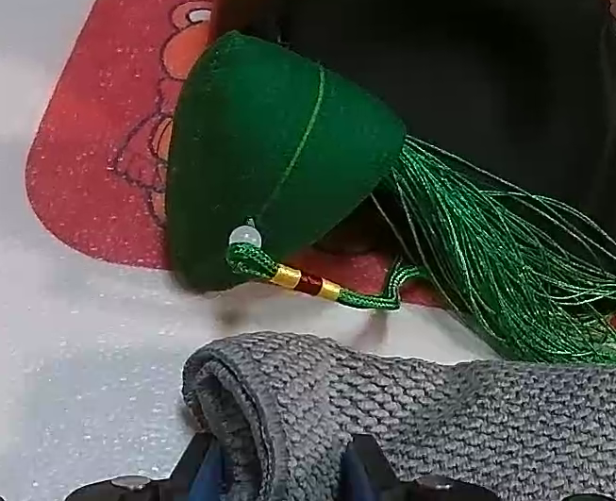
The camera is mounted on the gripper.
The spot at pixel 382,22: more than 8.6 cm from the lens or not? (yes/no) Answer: yes
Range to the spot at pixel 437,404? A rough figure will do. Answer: approx. 15 cm
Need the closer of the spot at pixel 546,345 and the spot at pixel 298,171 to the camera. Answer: the spot at pixel 298,171
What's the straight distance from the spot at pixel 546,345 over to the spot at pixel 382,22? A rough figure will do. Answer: approx. 10 cm
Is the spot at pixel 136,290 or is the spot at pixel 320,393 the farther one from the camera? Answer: the spot at pixel 136,290
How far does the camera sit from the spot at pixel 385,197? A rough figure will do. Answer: approx. 20 cm
